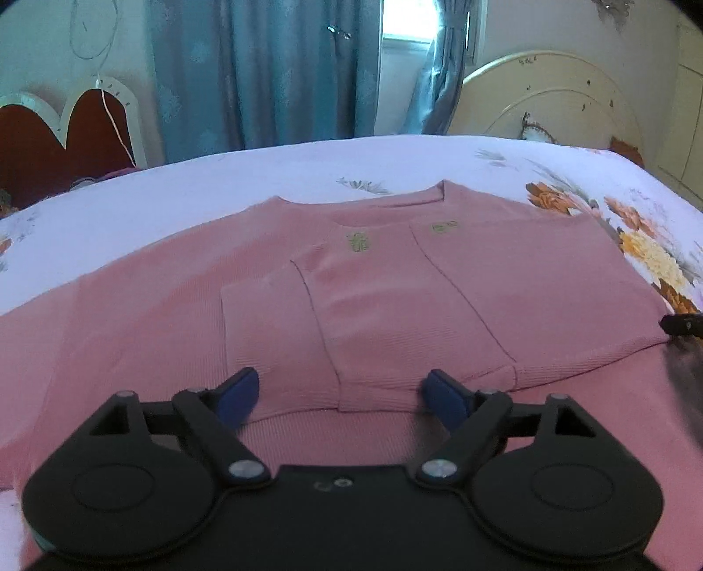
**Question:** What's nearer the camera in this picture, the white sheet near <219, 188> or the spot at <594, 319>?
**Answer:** The spot at <594, 319>

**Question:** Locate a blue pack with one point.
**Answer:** I can't spot any blue pack.

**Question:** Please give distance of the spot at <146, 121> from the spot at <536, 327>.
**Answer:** 1.395 metres

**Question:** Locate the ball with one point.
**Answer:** I'd need a view that shows the ball, and this one doesn't.

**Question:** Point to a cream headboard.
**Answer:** <548, 96>

